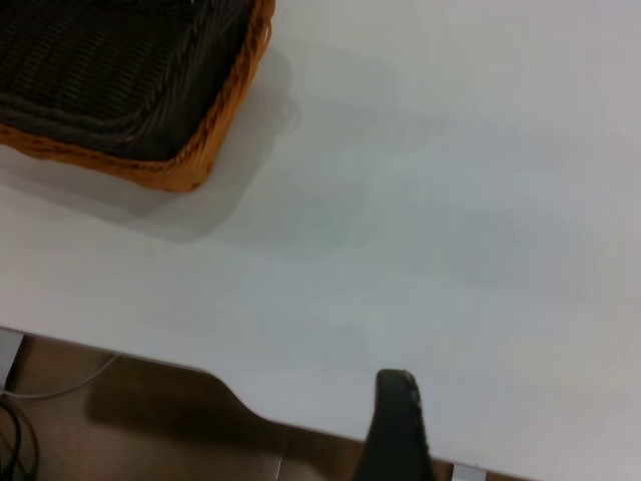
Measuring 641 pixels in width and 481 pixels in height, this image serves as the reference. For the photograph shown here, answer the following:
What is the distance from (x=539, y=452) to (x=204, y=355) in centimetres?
24.5

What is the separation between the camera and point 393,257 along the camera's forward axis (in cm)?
47.3

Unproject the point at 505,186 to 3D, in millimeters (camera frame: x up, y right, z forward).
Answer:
(47, 152, 488)

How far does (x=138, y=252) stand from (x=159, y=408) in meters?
0.767

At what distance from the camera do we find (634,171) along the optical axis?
1.597ft

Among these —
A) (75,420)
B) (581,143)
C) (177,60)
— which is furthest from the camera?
(75,420)

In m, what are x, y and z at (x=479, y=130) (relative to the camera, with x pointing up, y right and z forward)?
(0.095, 0.136, 0.506)

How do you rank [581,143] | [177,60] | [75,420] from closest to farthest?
[177,60]
[581,143]
[75,420]

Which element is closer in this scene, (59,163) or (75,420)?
(59,163)

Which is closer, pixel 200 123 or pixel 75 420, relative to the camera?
pixel 200 123

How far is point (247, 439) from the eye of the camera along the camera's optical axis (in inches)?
44.95

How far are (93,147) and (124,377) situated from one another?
0.890 meters

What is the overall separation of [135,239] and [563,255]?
333mm

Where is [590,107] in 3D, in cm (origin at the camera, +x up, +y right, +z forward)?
(11.4, 22.7, 50.8)

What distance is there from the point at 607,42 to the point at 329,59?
240 mm

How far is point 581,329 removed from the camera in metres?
0.446

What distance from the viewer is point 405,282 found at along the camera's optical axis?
465 millimetres

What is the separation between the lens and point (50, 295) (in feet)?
1.570

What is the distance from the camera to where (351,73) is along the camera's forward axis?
0.531 m

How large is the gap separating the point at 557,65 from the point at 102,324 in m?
0.429

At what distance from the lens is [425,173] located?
0.496 m

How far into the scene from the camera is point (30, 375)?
3.985ft

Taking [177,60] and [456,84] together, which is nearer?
[177,60]
